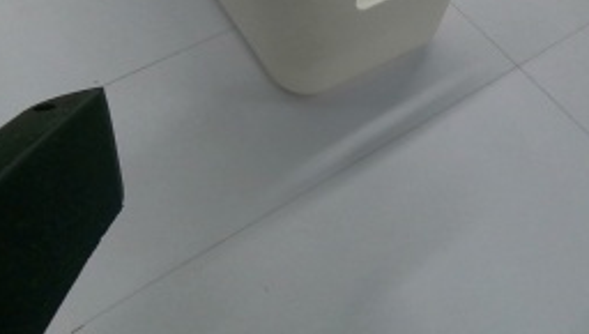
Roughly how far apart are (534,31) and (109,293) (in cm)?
22.9

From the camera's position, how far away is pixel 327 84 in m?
0.217

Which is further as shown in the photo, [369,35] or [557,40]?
[557,40]

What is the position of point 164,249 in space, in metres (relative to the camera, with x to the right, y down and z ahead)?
(-0.049, 0.031, 0.193)

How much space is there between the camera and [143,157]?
0.211 meters

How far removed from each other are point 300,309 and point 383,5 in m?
0.116

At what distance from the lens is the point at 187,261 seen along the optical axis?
0.626 feet

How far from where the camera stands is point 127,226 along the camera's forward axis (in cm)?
19.7

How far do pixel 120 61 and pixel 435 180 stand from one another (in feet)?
0.500

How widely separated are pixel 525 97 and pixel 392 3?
0.086 m

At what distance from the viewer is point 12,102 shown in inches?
8.80

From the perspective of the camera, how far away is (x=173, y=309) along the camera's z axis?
0.599 ft

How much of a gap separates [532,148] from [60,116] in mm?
194

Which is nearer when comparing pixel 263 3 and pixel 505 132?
pixel 263 3

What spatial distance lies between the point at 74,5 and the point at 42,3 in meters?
0.016

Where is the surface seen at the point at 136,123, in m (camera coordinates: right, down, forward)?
(-0.067, -0.019, 0.219)

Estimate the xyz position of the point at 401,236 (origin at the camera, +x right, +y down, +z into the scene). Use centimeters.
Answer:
(4.2, 2.7, 19.5)

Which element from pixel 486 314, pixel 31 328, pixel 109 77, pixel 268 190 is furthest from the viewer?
pixel 109 77

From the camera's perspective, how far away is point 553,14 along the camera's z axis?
250 millimetres

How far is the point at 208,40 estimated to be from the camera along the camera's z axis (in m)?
0.241

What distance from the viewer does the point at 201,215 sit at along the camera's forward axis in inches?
7.84

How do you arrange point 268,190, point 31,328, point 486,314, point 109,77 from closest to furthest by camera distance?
point 31,328, point 486,314, point 268,190, point 109,77
